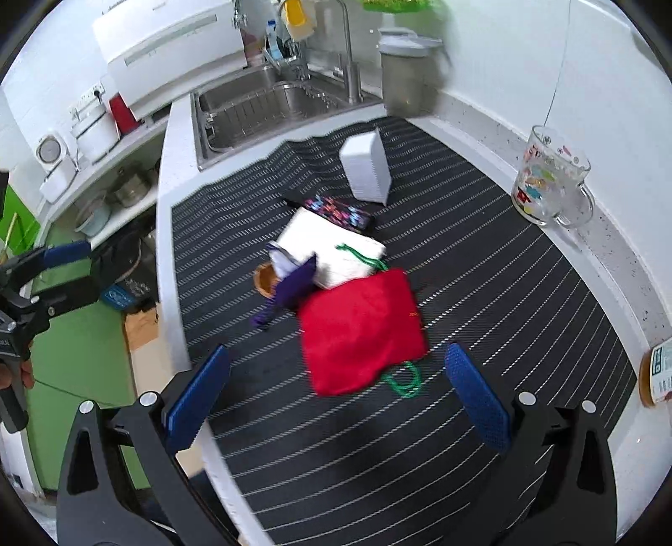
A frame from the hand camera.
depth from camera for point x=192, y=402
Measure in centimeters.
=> 7.1 cm from the camera.
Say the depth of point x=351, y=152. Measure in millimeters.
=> That's 243 mm.
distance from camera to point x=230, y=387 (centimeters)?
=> It's 20.6 cm away.
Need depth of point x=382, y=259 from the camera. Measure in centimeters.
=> Somewhere near 25.5 cm.
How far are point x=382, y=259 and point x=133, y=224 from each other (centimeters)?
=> I'd say 144.3 cm.
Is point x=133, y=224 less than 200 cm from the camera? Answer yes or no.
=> Yes.
